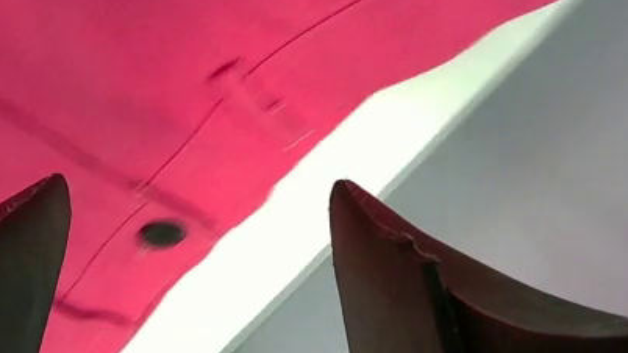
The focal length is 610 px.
Operator: Approach-axis distance from fingertips to the waistband at (346, 53), please. Answer in cm. Round it. Leave out the unit.
Robot: 10
Operator: How far is the waistband at (346, 53) displaced sideways from the gripper fingers? Answer in cm. Round it.
Robot: right by 6
